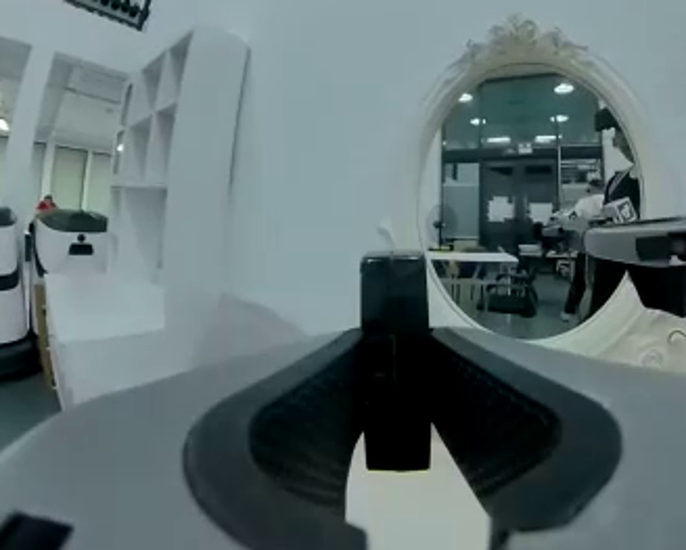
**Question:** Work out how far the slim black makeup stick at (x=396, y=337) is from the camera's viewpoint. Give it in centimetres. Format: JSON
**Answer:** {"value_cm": 11.1}

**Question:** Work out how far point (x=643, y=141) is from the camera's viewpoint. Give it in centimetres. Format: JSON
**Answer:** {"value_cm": 36.3}

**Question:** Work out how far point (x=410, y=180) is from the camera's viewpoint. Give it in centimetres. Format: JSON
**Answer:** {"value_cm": 64.7}

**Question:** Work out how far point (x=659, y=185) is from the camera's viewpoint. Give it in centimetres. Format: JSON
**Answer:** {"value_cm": 36.3}

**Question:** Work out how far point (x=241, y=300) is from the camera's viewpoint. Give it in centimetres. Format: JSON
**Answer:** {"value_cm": 114.5}

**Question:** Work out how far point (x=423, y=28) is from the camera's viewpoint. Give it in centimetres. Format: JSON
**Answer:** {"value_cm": 61.4}

